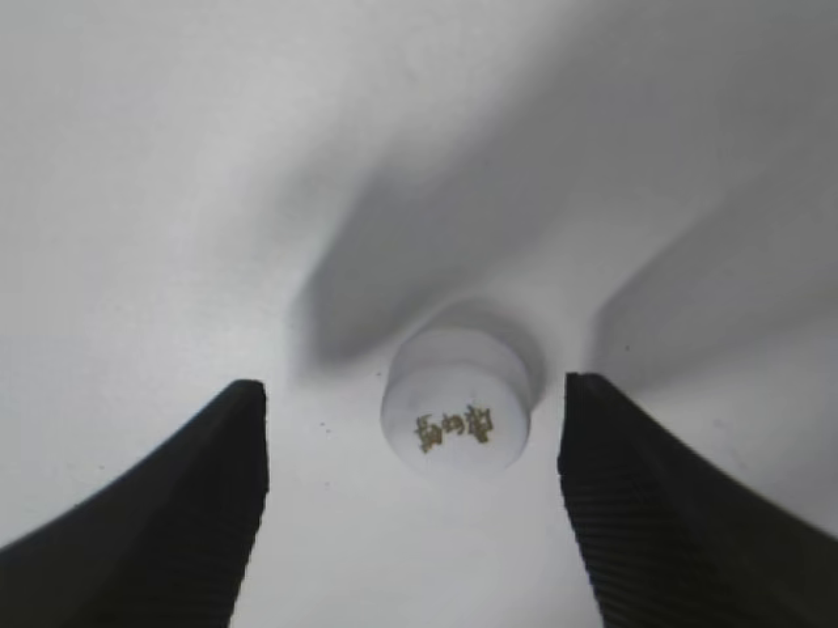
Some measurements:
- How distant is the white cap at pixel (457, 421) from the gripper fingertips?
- 17 millimetres.
